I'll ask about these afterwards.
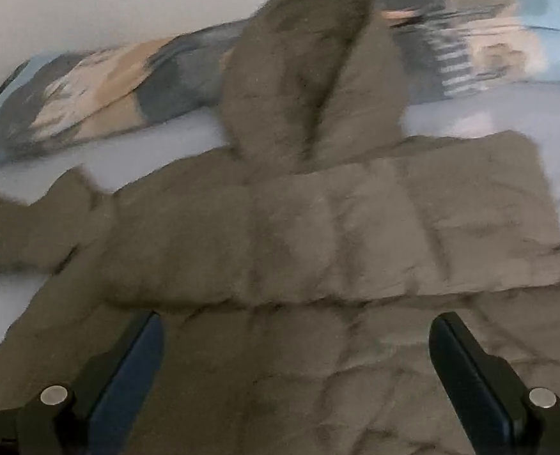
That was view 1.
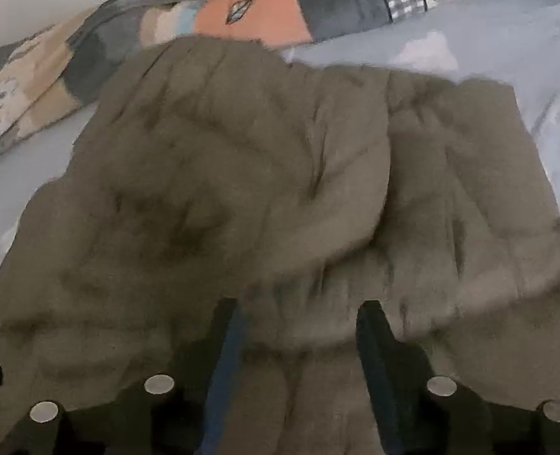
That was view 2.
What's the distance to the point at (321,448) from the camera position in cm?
Approximately 18.7 centimeters
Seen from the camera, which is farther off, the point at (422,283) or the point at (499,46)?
The point at (499,46)
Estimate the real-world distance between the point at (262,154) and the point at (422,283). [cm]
Approximately 12.0 centimeters
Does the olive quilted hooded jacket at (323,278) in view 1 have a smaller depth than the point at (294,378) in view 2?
No
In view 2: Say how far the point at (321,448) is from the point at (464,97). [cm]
Approximately 27.3 centimeters
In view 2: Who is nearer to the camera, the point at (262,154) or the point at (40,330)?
The point at (262,154)
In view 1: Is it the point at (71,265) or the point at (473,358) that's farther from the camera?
The point at (71,265)
